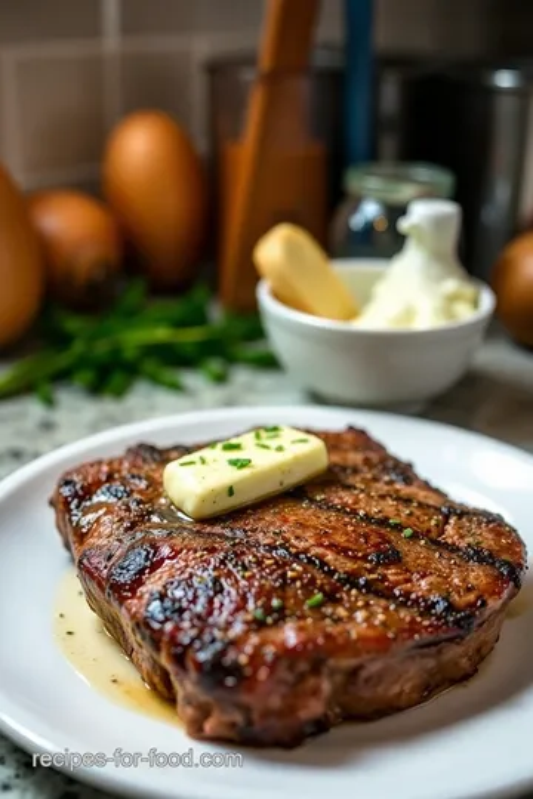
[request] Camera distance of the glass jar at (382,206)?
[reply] About 858 mm from the camera.
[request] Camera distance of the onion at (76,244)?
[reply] About 882 mm from the camera.
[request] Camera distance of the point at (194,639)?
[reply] About 554 mm from the camera.
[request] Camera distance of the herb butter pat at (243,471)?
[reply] About 621 mm from the camera.
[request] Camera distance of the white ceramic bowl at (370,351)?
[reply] About 760 mm from the camera.
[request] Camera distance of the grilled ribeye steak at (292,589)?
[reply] About 572 mm from the camera.
